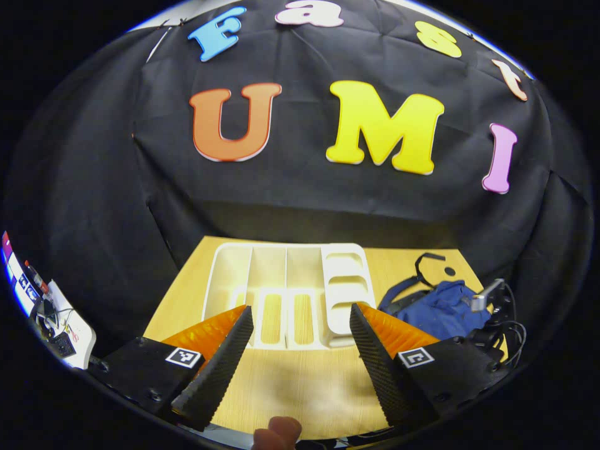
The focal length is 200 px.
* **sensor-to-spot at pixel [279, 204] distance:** 64 cm
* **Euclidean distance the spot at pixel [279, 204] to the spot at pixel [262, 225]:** 11 cm
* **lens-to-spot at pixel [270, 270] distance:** 47 cm
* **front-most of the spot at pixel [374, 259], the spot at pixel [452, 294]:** The spot at pixel [452, 294]
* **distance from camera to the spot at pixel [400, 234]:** 67 cm
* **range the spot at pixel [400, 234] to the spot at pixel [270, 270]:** 49 cm
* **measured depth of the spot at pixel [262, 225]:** 69 cm
